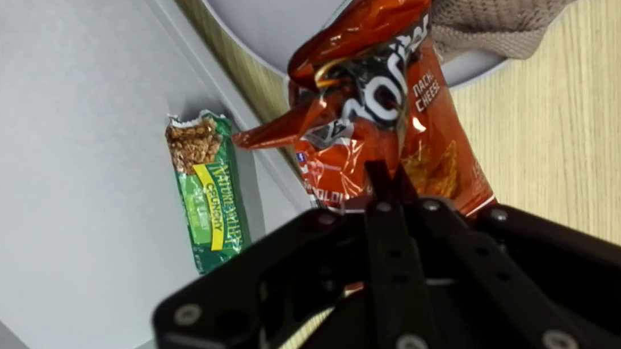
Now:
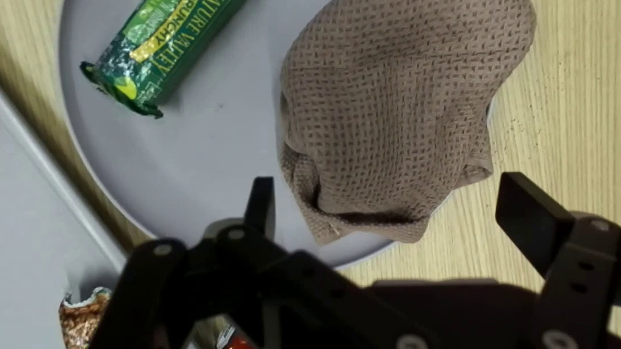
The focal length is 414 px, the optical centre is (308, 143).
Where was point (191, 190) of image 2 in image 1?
[292, 14]
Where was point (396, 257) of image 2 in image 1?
[496, 88]
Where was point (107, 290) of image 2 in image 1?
[212, 114]
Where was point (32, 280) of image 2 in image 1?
[134, 110]
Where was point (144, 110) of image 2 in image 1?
out of view
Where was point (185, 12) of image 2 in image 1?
out of view
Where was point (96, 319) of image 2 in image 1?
[204, 140]
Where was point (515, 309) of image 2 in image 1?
on the gripper
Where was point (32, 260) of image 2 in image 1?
[135, 90]
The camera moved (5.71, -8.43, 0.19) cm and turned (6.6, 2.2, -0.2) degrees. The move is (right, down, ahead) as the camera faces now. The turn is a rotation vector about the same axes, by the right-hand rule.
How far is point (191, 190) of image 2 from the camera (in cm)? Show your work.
Same point in image 1: (292, 14)
Lens distortion: small
Without the rotation = (292, 14) rotated by (-6.6, -2.2, 0.2) degrees = (277, 64)
Disparity in y = 64 - 190 = -126 px
Pixels from centre = 64 - 143 = -79 px
Depth = (focal length × move down - pixels from centre × move ahead) / disparity = (414 × (-8.43) - (-79) × 0.19) / (-126) = (-3490.02 - (-15.01)) / (-126) = -3475.01 / (-126) = 27.6 cm
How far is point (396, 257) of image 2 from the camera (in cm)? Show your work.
Same point in image 1: (496, 88)
Lens distortion: small
Without the rotation = (496, 88) rotated by (-6.6, -2.2, 0.2) degrees = (476, 137)
Disparity in y = 137 - 257 = -120 px
Pixels from centre = 137 - 143 = -6 px
Depth = (focal length × move down - pixels from centre × move ahead) / disparity = (414 × (-8.43) - (-6) × 0.19) / (-120) = (-3490.02 - (-1.14)) / (-120) = -3488.88 / (-120) = 29.1 cm
